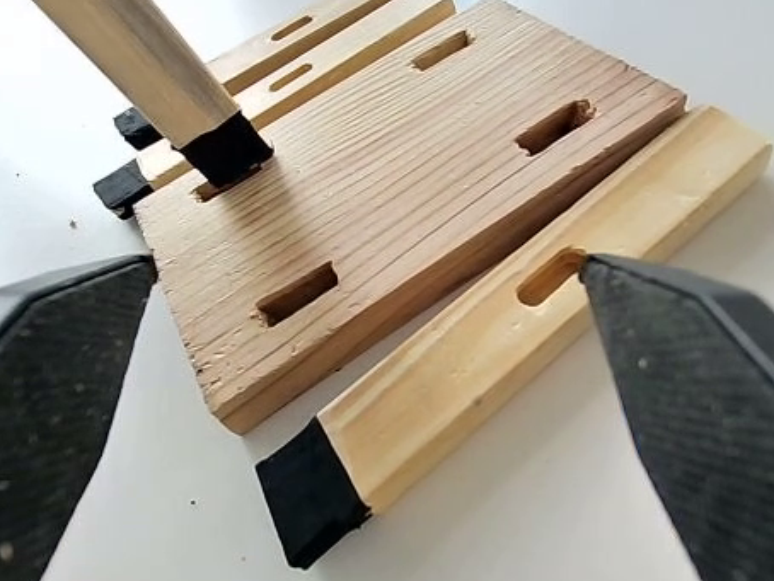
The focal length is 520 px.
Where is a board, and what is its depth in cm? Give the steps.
Location: (423, 167)
Edge pixels: (179, 326), (591, 47)
Apparent size = sqrt((591 - 179)^2 + (326 - 47)^2) = 498 px
Physical size: about 22.9 cm
Distance from the camera = focal length * physical size / apparent size = 520 * 22.9 / 498 = 23.9 cm
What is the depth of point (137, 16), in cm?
20.0
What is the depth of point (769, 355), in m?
0.057
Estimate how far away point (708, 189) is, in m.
0.198
